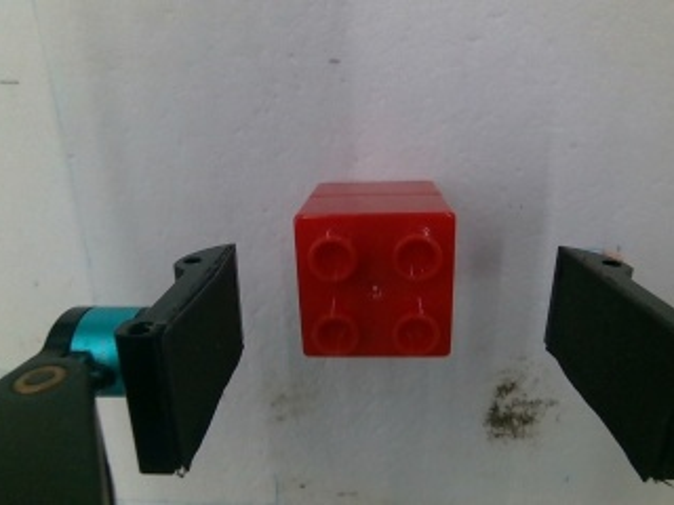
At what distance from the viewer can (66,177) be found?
0.436ft

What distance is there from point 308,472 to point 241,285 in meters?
0.07

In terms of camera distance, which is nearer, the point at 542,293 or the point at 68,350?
the point at 68,350

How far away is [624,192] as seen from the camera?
0.12m

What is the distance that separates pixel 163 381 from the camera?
0.222ft

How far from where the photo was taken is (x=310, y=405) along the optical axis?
0.487ft

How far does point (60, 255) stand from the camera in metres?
0.14

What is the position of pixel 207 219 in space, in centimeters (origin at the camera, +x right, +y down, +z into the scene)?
(-3.7, -0.9, 13.3)

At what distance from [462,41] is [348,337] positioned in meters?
0.08

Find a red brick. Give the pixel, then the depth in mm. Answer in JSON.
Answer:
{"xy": [375, 270], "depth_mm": 89}

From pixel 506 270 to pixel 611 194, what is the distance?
34 millimetres

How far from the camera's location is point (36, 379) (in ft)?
0.21

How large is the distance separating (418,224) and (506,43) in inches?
2.40

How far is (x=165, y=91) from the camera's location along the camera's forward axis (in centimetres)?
12.4

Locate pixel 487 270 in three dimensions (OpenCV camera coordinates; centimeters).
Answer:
(4.4, 0.5, 13.1)

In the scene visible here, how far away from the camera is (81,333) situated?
3.09 inches

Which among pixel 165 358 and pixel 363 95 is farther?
pixel 363 95

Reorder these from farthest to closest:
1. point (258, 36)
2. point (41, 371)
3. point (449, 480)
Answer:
point (449, 480) → point (258, 36) → point (41, 371)
